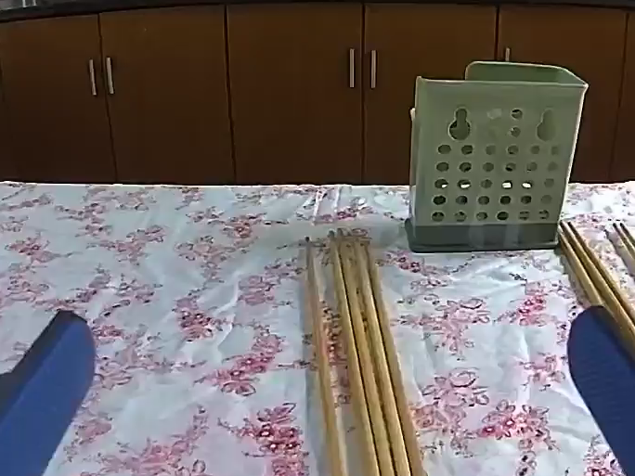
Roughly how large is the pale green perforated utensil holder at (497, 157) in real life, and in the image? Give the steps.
Physical span ≈ 15.9 cm
Opposite edges: (491, 250), (501, 62)
Apparent span = √((501 - 491)² + (250 - 62)²) = 188 px
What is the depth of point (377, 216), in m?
0.52
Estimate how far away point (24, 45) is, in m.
1.55
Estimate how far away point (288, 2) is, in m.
1.52
